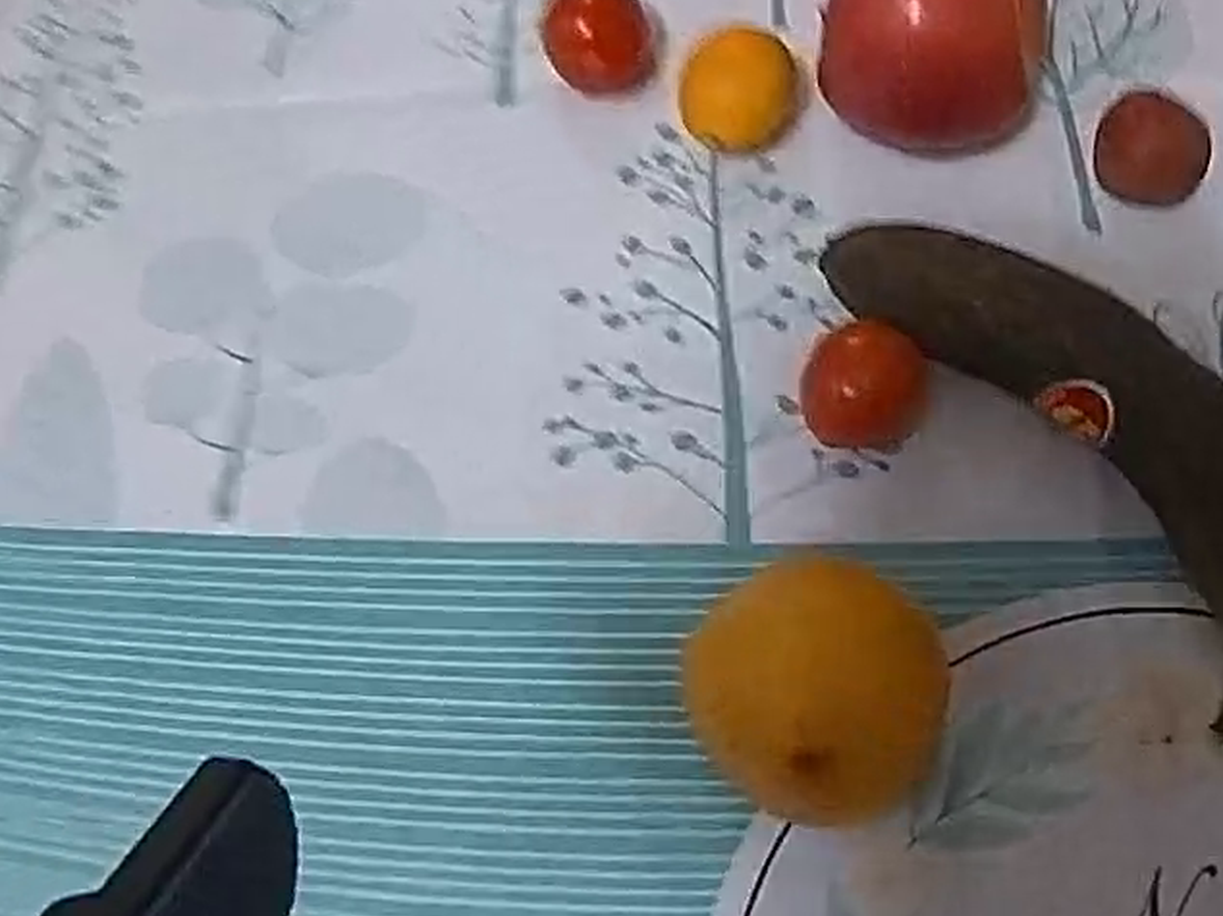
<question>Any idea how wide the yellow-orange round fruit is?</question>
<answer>54 mm</answer>
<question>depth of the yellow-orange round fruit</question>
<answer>215 mm</answer>
